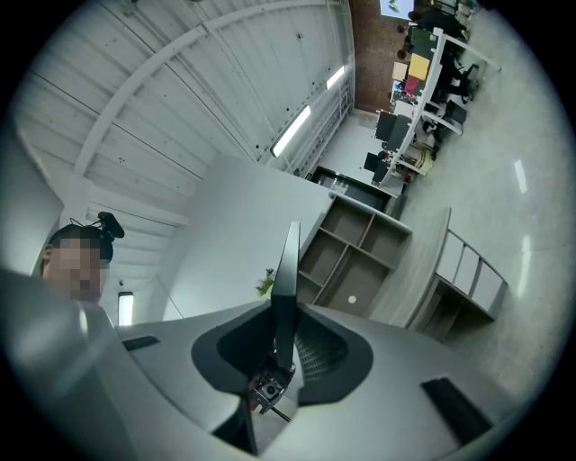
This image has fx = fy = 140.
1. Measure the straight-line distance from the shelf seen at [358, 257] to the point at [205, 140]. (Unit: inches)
78.1 in
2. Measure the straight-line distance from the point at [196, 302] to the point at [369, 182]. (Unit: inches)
178.1 in
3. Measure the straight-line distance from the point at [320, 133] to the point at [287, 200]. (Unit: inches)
139.8 in
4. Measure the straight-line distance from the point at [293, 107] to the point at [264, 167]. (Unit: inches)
81.4 in
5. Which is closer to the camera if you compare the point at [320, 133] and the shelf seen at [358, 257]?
the shelf seen at [358, 257]
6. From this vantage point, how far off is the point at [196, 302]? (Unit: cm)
114.7 cm
